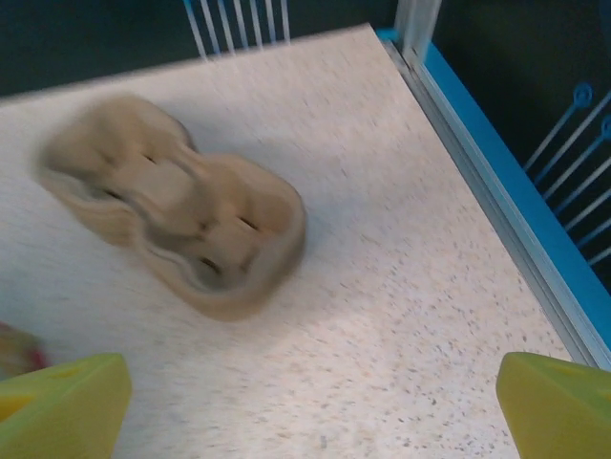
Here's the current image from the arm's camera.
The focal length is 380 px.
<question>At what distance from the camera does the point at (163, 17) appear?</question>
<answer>16.7 inches</answer>
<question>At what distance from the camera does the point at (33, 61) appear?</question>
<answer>16.7 inches</answer>
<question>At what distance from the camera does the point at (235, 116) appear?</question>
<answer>16.7 inches</answer>
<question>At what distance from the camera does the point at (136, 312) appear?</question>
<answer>12.4 inches</answer>
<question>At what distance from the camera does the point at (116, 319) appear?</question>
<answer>12.3 inches</answer>
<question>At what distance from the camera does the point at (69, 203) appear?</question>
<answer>10.4 inches</answer>
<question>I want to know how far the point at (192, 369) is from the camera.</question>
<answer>11.5 inches</answer>
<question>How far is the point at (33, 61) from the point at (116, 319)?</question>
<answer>13.0 inches</answer>
